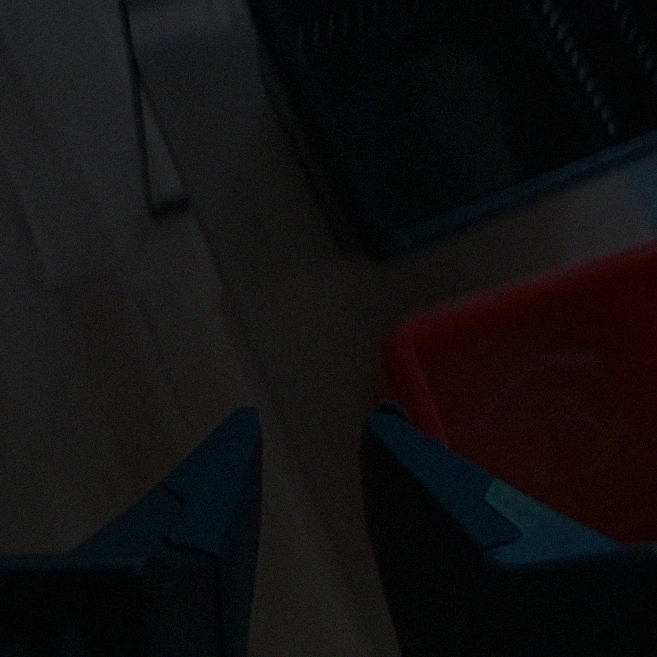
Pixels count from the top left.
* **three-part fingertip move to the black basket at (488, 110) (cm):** right by 9, then up by 6, then forward by 19
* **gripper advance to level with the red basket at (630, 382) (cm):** 13
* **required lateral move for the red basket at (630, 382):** right
